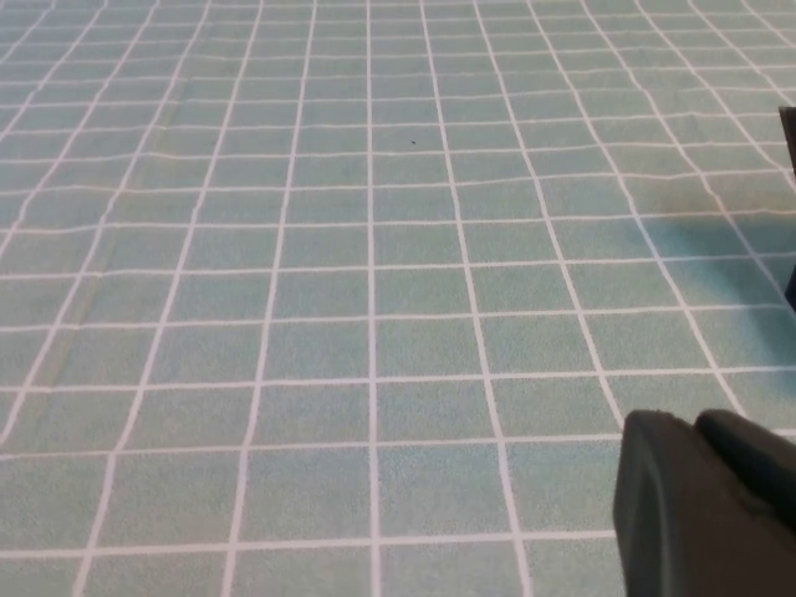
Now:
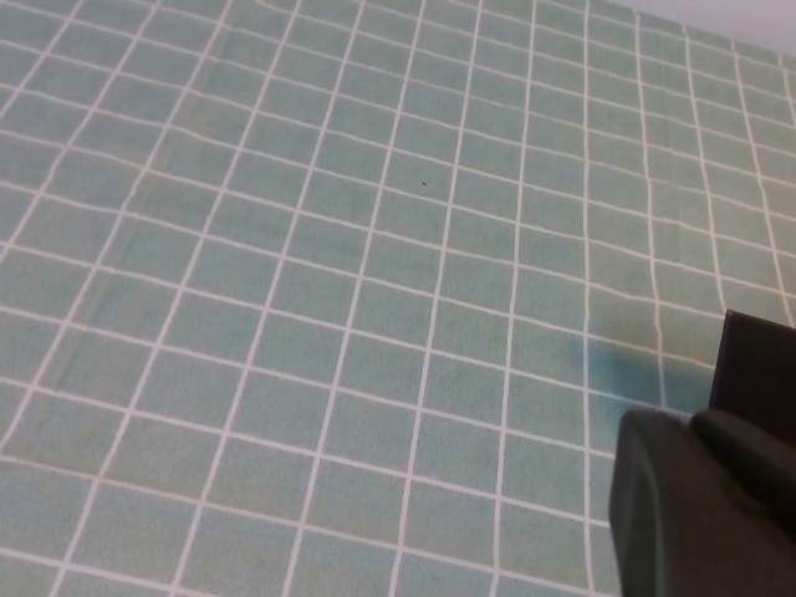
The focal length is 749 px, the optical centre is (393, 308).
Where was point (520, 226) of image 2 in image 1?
[527, 151]
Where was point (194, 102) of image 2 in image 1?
[160, 134]
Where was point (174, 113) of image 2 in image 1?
[142, 145]
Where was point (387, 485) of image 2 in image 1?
[463, 390]
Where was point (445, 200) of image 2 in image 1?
[441, 149]
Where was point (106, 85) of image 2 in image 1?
[69, 141]
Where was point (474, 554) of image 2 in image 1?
[593, 430]
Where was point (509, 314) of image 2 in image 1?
[544, 218]
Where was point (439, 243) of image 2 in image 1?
[446, 181]
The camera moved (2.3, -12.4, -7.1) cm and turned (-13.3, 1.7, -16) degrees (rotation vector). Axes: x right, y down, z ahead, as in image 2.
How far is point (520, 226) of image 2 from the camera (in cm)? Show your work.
Same point in image 1: (527, 151)
Lens distortion: small
Corrected for the turn = (527, 151) rotated by (13.3, -1.7, 16) degrees = (579, 5)
Disparity in y = 5 - 226 = -221 px
Pixels from centre = 5 - 308 = -303 px
Depth = (focal length * move down - pixels from centre * move ahead) / disparity = (749 * (-12.4) - (-303) * (-7.1)) / (-221) = (-9287.6 - 2151.3) / (-221) = -11438.9 / (-221) = 51.8 cm
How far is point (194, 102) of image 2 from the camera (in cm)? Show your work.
Same point in image 1: (160, 134)
Lens distortion: small
Corrected for the turn = (160, 134) rotated by (13.3, -1.7, 16) degrees = (201, -134)
Disparity in y = -134 - 102 = -236 px
Pixels from centre = -134 - 308 = -442 px
Depth = (focal length * move down - pixels from centre * move ahead) / disparity = (749 * (-12.4) - (-442) * (-7.1)) / (-236) = (-9287.6 - 3138.2) / (-236) = -12425.8 / (-236) = 52.7 cm
